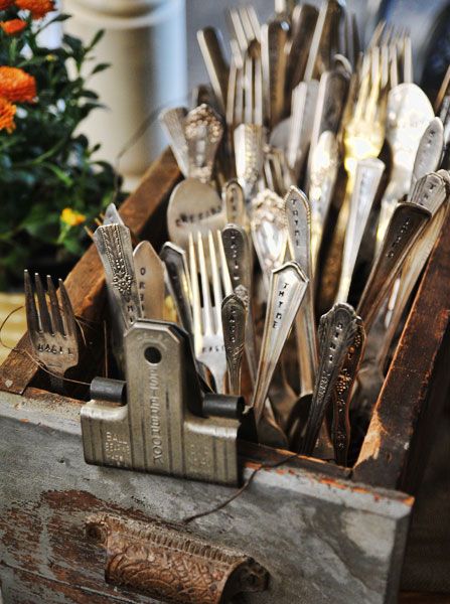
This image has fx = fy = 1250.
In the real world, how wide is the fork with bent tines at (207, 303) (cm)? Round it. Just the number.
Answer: 2
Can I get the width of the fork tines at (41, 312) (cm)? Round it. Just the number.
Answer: 2
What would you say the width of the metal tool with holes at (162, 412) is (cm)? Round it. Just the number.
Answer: 8
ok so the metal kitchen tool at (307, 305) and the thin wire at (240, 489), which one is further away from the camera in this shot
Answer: metal kitchen tool
